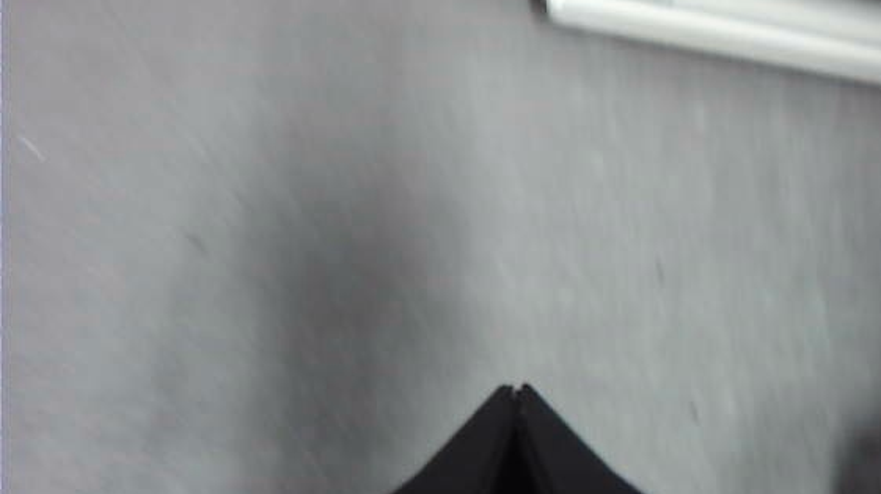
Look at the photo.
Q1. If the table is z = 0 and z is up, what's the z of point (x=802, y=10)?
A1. 2.2 inches.

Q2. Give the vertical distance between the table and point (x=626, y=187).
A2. 0.0 inches.

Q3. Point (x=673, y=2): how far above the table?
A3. 1.7 inches.

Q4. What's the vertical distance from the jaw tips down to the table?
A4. 7.4 inches.

